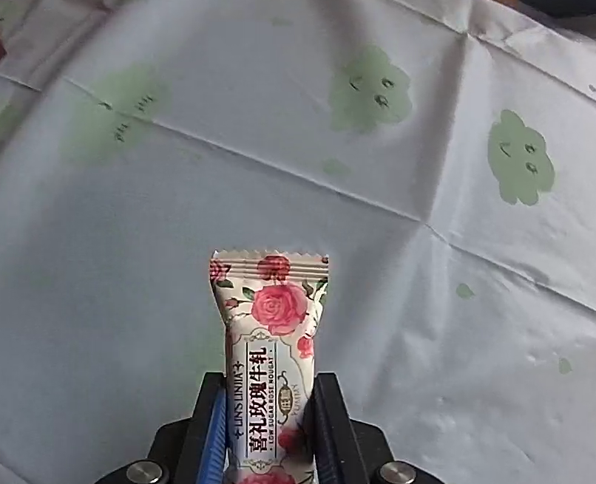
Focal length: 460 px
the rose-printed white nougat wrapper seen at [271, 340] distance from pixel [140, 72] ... 18.1cm
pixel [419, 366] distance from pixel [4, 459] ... 17.0cm
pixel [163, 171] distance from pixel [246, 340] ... 11.5cm
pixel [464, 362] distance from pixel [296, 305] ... 9.4cm
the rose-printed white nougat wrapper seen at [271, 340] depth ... 11.6cm
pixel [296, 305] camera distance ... 12.2cm
